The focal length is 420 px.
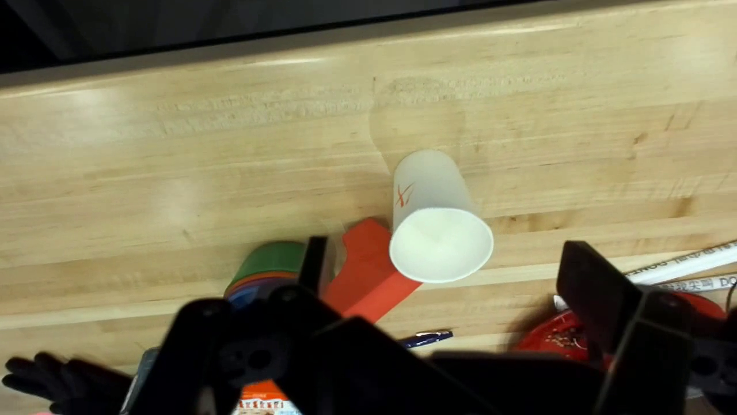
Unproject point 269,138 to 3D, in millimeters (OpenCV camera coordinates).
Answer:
(-82, -56, 347)

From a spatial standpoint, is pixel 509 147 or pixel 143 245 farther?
pixel 143 245

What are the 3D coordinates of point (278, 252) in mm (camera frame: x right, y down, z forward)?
(-88, 44, 411)

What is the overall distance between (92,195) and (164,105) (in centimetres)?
12.5

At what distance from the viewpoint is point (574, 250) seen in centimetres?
14.9

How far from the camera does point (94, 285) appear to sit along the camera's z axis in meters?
0.457

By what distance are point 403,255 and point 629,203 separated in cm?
24.4

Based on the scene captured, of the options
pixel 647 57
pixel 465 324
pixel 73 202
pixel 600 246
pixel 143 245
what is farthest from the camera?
pixel 465 324

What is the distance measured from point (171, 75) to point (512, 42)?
0.248 m

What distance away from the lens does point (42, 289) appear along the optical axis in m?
0.461

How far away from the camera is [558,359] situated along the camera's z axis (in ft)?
0.309

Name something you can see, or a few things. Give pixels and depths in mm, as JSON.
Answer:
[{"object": "white paper cup", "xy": [427, 181], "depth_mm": 317}]

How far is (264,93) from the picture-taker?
1.052ft

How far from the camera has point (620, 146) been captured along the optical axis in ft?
1.198

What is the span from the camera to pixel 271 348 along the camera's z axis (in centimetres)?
11.1

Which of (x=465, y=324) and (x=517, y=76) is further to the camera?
(x=465, y=324)

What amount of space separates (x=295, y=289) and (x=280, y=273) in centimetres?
28.2

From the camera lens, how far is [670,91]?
33.2cm
